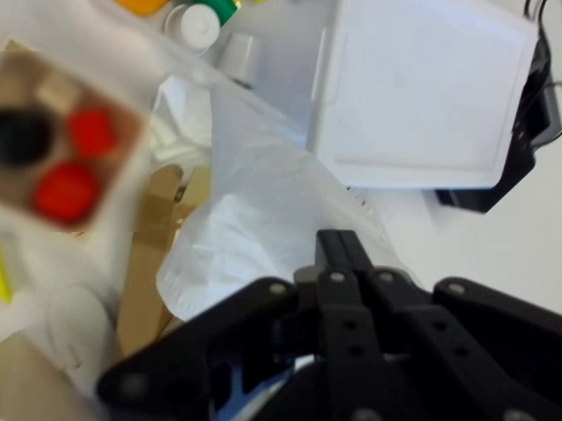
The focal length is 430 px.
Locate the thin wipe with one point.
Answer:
[259,228]

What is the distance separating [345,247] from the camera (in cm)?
15.3

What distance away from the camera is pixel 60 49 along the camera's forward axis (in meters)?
0.39

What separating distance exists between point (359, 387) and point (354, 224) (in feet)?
0.31

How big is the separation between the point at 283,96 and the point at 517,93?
0.30 m

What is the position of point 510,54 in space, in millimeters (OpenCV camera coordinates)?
(275, -189, 534)

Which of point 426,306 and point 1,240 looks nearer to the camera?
point 426,306

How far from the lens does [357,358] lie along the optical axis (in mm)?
87

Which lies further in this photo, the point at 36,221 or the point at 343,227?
the point at 36,221

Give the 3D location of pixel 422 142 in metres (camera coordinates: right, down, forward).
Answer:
(0.154, -0.074, 0.477)

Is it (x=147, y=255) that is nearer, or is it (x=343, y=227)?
(x=343, y=227)

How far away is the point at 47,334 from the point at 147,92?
27.5cm

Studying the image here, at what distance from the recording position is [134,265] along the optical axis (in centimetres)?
43.7

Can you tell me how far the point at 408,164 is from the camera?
470mm

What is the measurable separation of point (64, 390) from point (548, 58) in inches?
30.87

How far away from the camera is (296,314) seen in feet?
0.40

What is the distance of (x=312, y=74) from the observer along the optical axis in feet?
1.68

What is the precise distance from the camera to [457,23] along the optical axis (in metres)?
0.47
